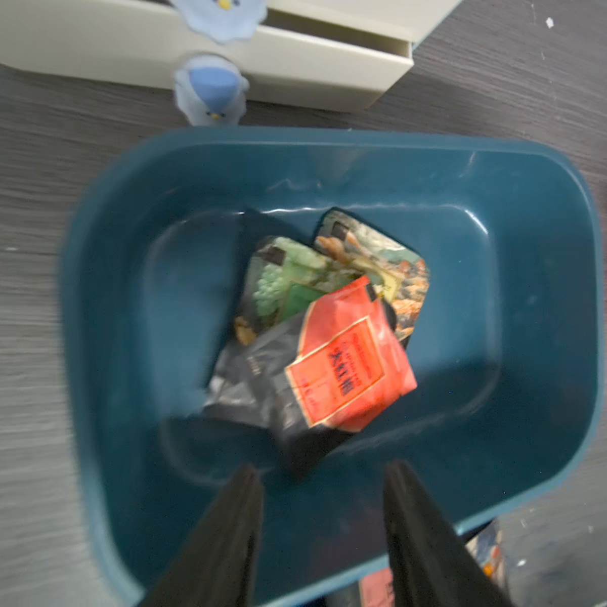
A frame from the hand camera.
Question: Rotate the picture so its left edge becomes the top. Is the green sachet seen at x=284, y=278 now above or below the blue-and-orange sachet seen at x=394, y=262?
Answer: above

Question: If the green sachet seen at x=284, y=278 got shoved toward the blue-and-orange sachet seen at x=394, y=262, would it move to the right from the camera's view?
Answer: yes

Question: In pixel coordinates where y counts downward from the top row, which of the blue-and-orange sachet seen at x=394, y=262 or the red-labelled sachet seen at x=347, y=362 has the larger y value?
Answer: the red-labelled sachet

